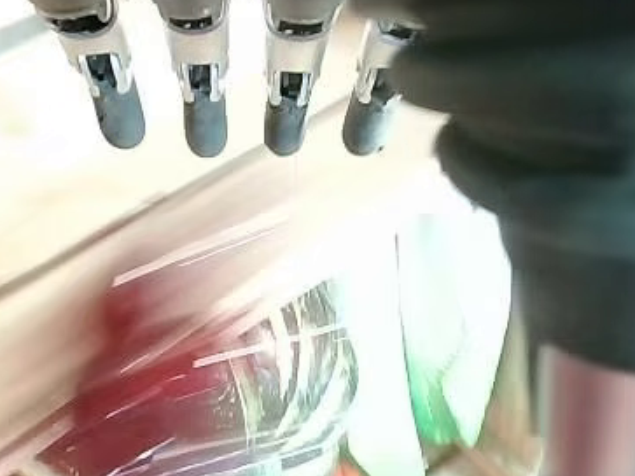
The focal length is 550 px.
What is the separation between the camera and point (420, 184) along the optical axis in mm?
217

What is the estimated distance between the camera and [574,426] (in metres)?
0.065

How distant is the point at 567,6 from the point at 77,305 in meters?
0.184

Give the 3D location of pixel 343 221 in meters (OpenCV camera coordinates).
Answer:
(0.009, -0.006, 0.206)

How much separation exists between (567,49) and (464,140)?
17mm

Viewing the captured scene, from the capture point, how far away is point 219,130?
173 mm

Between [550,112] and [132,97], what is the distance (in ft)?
0.387

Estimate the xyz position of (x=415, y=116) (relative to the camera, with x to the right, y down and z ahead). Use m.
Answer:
(0.040, -0.050, 0.244)

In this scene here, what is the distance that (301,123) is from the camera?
17.6cm

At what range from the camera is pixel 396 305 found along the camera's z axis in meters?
0.347

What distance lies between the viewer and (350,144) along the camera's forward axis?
0.171 metres

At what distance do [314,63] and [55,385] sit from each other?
0.129 metres

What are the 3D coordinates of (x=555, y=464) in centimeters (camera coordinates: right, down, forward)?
(2.8, 2.8, 6.9)

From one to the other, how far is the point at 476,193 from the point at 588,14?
0.071 ft

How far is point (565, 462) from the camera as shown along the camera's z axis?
0.223ft

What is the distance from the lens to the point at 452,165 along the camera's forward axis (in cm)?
6.9

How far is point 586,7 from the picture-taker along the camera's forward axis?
0.047m

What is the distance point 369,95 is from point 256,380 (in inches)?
5.44
